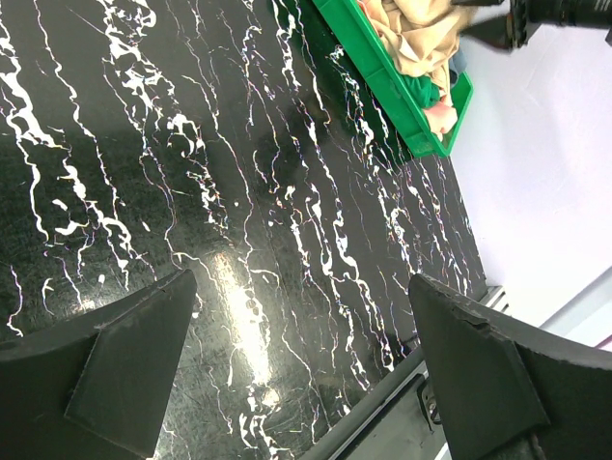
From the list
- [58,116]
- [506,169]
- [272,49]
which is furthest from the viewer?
[506,169]

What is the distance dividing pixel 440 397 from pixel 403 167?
22.54 inches

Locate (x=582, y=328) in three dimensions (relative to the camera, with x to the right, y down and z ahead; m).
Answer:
(0.351, 0.124, 0.471)

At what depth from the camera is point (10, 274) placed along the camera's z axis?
10.73 inches

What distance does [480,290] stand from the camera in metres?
0.774

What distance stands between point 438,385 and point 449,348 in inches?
0.68

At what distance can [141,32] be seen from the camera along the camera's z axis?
1.227 feet

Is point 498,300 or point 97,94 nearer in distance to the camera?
point 97,94

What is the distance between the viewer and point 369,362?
511mm

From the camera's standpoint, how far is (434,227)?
68.8 cm

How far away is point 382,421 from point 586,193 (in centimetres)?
56.8

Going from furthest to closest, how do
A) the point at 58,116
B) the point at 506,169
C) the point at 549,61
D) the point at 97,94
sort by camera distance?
the point at 506,169 > the point at 549,61 > the point at 97,94 > the point at 58,116

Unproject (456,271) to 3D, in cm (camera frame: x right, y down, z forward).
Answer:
(28.7, 7.8, 71.6)

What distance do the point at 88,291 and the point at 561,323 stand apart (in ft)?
1.799

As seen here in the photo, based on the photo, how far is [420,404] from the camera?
563 millimetres

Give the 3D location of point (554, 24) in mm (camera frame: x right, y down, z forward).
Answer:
(319, -263, 480)

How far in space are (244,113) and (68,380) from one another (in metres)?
0.408

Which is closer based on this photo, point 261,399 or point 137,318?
point 137,318

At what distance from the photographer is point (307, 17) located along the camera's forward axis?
55.1 centimetres

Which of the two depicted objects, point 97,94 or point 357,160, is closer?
point 97,94

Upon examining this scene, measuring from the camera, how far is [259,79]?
46.7 cm

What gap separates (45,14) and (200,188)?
193mm

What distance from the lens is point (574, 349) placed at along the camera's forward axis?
0.259ft
